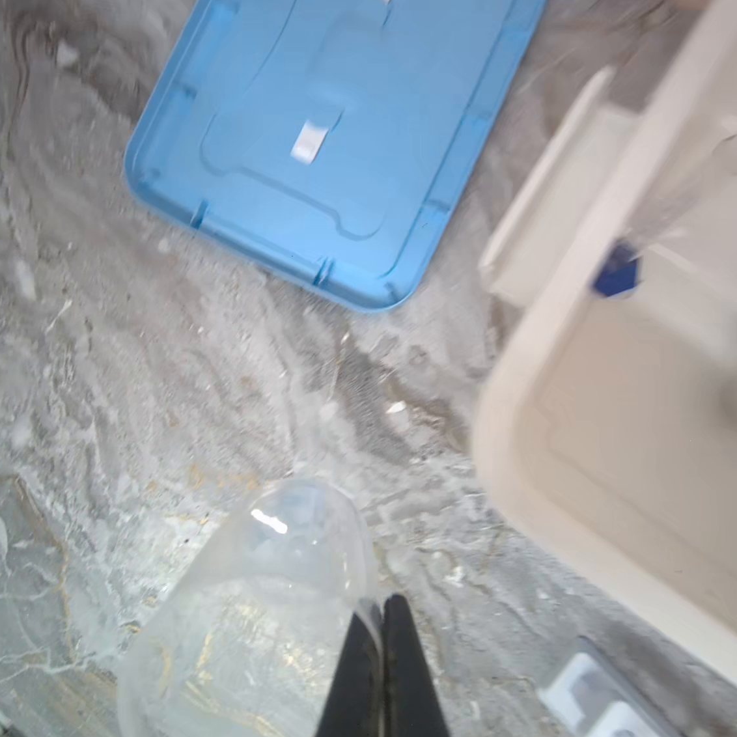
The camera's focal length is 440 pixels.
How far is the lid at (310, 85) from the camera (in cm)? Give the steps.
Real size: about 24.9 cm
Edges: (184, 28), (475, 160)
Size in pixels = sqrt((475 - 184)^2 + (160 - 28)^2) = 320 px
Depth = focal length * real size / size in pixels = 440 * 24.9 / 320 = 34.2 cm
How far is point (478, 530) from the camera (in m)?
0.310
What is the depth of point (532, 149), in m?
0.334
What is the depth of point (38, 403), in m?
0.334
